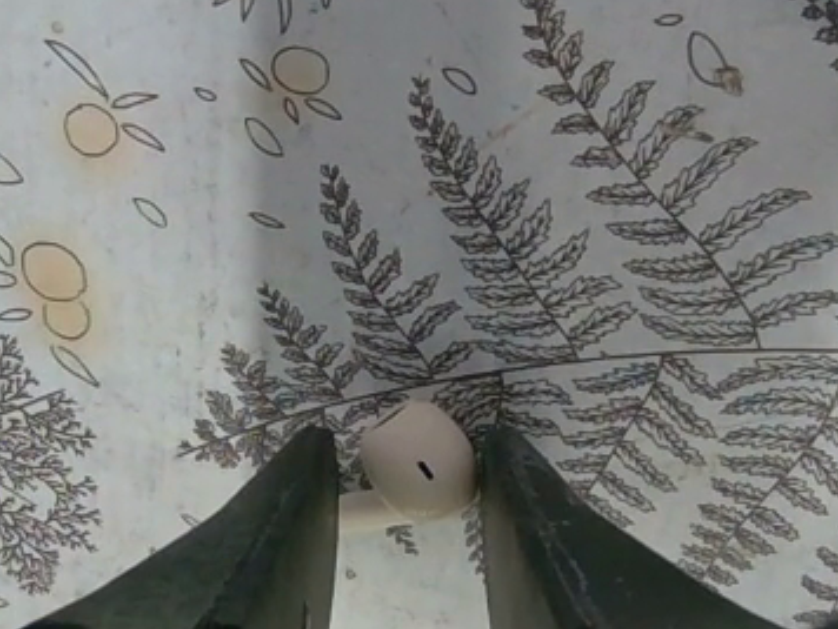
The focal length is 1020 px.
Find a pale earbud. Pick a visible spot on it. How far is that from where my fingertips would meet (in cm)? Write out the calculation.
Where the fingertips would meet: pixel (406, 450), depth: about 14.9 cm
Pale earbud: pixel (413, 444), depth: about 14.6 cm
Ahead = object depth - fingertip depth = 14.6 - 14.9 = -0.3 cm
Right of the fingertips: about 0.1 cm
Down from the fingertips: about -0.1 cm
Straight-line distance = sqrt(ahead^2 + right^2 + down^2) = sqrt((-0.3)^2 + 0.1^2 + (-0.1)^2) = 0.3 cm
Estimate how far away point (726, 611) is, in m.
0.081
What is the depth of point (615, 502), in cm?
15.1
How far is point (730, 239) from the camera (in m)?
0.135
